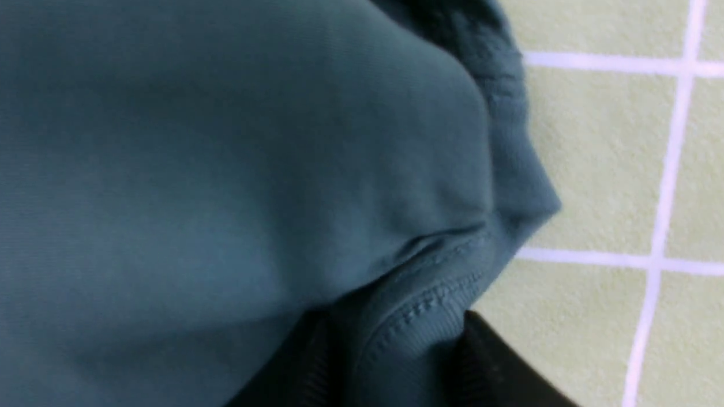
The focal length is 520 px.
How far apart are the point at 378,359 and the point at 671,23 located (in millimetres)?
106

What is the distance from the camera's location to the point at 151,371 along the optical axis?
0.424ft

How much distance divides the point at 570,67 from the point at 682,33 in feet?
0.088

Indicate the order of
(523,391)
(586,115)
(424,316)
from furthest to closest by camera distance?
(586,115)
(424,316)
(523,391)

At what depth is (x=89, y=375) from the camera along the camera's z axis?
0.130 meters

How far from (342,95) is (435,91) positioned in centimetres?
2.0

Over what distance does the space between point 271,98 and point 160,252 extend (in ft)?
0.137

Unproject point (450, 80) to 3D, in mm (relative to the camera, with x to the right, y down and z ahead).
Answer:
(20, -27, 116)

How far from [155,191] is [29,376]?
0.195ft

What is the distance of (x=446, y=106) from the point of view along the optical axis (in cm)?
11.5

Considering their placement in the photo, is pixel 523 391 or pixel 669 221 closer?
pixel 523 391

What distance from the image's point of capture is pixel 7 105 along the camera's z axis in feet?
0.363

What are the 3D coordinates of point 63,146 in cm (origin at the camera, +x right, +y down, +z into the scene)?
(-6.3, -1.2, 11.3)

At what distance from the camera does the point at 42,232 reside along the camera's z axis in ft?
0.382

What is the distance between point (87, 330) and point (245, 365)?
37 millimetres

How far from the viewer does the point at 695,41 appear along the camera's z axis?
0.416ft

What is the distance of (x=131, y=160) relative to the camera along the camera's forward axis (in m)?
0.113

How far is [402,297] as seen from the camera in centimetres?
10.4

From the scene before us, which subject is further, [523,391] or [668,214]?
[668,214]

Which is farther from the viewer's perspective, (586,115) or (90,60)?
(586,115)

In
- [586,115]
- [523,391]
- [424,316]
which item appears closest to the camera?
[523,391]

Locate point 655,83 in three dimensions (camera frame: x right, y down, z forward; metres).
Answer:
(0.073, -0.030, 0.130)

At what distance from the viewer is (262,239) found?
0.379ft
